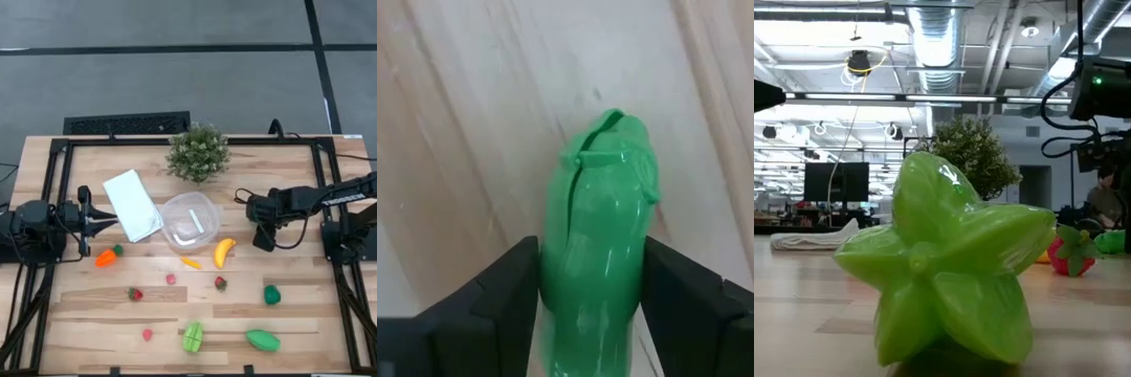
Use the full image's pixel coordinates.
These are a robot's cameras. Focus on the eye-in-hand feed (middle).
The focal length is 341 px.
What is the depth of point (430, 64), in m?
0.104
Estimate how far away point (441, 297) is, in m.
0.113
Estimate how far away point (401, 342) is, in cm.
3.5
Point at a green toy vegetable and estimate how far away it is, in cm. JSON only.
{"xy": [598, 236], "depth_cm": 8.2}
